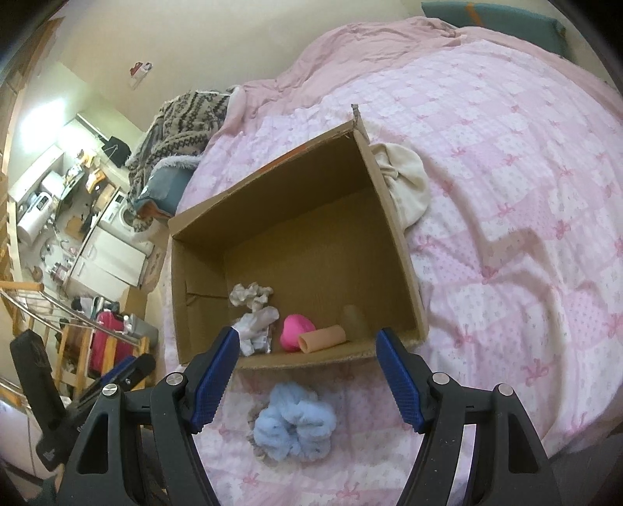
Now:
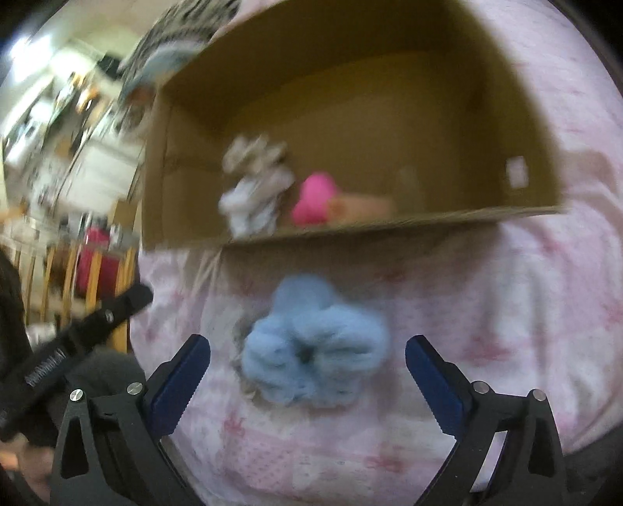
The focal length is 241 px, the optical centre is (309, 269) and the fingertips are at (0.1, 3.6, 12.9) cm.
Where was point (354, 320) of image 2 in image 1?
[311, 409]
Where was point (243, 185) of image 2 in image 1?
[245, 319]
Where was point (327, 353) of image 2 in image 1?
[300, 427]
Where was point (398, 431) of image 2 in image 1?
[356, 473]
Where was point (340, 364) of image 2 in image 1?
[308, 433]
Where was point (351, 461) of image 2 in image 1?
[328, 494]
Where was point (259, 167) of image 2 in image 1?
[254, 307]
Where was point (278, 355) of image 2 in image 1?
[275, 429]
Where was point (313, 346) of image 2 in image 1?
[293, 424]
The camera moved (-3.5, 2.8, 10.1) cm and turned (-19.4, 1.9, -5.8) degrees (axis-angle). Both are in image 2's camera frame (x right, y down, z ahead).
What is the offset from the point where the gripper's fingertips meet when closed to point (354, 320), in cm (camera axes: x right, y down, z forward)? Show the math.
In image 1: (311, 409)
Lens distortion: noticeable, but triangulation still works here
Corrected for the turn = (311, 409) rotated by (19.4, -1.9, 5.8) degrees = (295, 314)
Disparity in x = 295 - 354 = -59 px
Pixels from centre = 295 - 309 = -14 px
Depth = (focal length * move right - pixels from centre * move ahead) / disparity = (241 * (-3.5) - (-14) * 10.1) / (-59) = (-843.5 - (-141.4)) / (-59) = -702.1 / (-59) = 11.9 cm
Right of the camera = (x - centre x) * depth / focal length = (354 - 309) * 11.9 / 241 = 2.2 cm
Down from the camera = (y - centre y) * depth / focal length = (320 - 269) * 11.9 / 241 = 2.5 cm
Offset = (right, down, depth) - fingertips = (2.2, 2.5, 11.9) - (0.1, 3.6, 12.9) = (2.1, -1.1, -1.0) cm
Would closing now pinch that exact spot? maybe
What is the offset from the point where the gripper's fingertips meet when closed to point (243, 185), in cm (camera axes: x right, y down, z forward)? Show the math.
In image 1: (245, 319)
Lens distortion: too large to triangulate
Depth by eye ~ 20.2 cm
Right of the camera ~ -6.0 cm
Down from the camera ~ -7.6 cm
Offset = (right, down, depth) - fingertips = (-6.0, -7.6, 20.2) - (0.1, 3.6, 12.9) = (-6.1, -11.2, 7.3) cm
Would closing now pinch that exact spot? no
